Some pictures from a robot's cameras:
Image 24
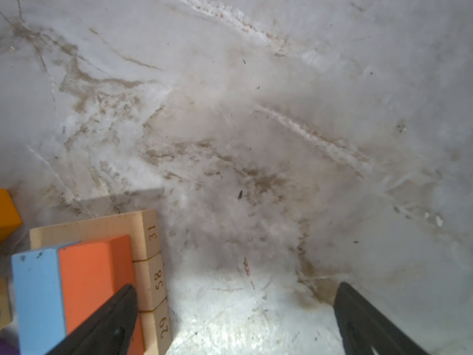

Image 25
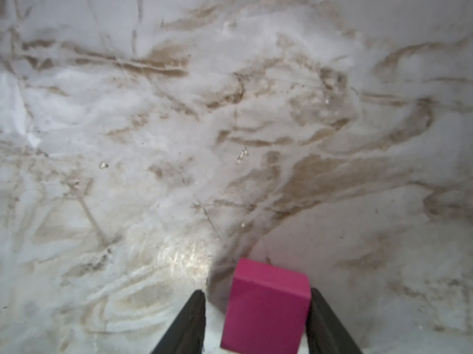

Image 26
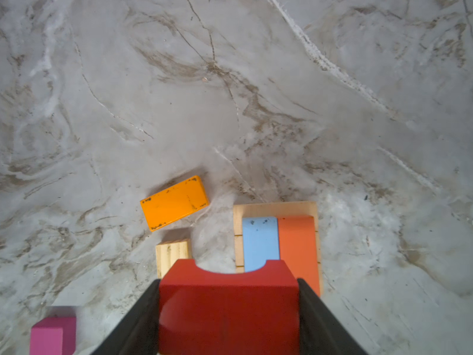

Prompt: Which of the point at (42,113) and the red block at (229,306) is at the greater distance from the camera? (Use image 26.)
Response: The point at (42,113)

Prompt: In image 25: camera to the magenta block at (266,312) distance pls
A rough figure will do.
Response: 9 centimetres

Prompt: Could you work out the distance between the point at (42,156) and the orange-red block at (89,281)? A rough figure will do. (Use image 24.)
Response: 10 centimetres

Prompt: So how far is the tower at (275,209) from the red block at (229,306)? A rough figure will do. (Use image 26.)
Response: 11 centimetres

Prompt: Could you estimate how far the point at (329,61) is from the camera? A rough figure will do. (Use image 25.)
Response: 8 centimetres

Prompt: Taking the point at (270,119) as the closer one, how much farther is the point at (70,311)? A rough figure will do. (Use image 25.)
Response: 3 centimetres

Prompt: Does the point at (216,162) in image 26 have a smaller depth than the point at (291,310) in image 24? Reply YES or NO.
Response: NO

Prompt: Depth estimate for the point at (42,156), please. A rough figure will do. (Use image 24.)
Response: 14 centimetres

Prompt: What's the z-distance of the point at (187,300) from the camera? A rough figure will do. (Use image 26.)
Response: 8 centimetres

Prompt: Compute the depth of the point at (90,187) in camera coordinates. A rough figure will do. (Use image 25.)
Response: 11 centimetres

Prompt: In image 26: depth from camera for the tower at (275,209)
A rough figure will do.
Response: 18 centimetres

